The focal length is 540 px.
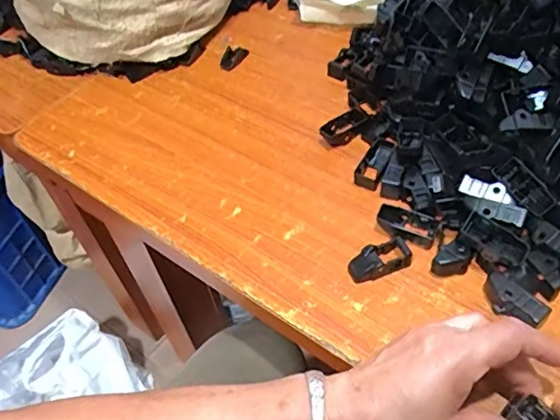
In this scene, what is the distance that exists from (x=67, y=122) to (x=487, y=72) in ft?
1.44

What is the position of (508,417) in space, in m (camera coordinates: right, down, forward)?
(0.150, 0.136, 0.354)

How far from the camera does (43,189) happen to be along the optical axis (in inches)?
33.16

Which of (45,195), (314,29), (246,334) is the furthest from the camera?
(45,195)

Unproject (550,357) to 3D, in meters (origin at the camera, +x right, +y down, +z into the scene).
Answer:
(0.165, 0.090, 0.330)

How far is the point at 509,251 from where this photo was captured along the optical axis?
42.1cm

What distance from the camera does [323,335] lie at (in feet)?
1.35

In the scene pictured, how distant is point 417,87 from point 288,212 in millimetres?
168

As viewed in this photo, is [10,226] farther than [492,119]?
Yes

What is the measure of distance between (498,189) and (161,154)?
31.9 centimetres

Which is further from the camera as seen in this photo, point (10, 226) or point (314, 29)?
point (10, 226)

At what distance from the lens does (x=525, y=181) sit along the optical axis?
1.497 ft

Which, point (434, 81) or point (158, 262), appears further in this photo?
point (158, 262)

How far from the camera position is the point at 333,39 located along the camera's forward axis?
2.144ft

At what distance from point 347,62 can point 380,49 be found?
0.05 metres

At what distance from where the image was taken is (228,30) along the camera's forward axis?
2.276ft

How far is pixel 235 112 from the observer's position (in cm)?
58.7

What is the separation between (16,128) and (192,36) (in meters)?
0.22

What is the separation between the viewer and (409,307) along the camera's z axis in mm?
421

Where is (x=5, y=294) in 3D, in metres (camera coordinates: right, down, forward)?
(-0.575, 0.177, 1.135)

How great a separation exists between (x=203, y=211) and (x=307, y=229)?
99mm

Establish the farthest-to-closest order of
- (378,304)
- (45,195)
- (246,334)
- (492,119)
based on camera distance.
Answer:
(45,195), (246,334), (492,119), (378,304)

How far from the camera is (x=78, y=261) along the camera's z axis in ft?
3.33
